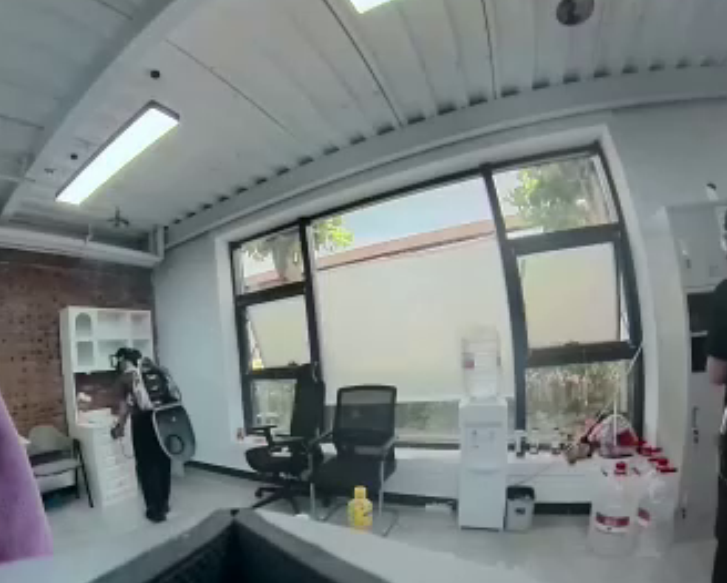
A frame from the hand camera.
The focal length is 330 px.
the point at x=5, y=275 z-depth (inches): 75.6
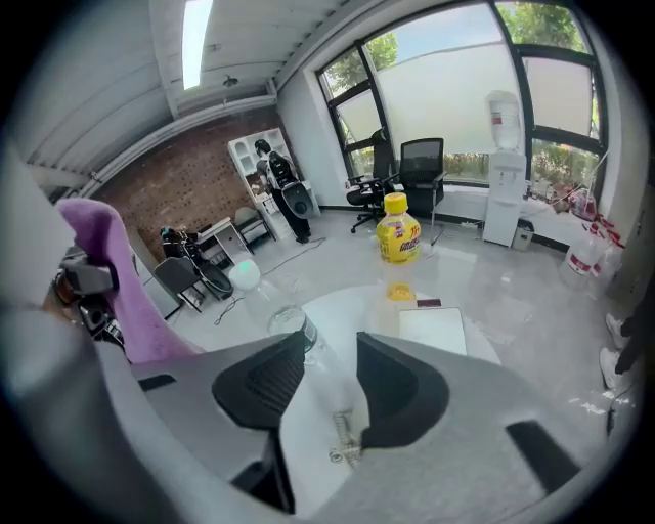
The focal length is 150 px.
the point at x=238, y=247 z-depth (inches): 107.2
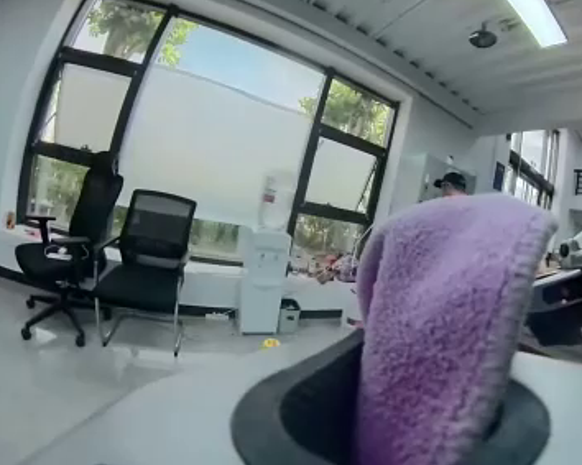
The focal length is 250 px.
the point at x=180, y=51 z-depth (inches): 81.7
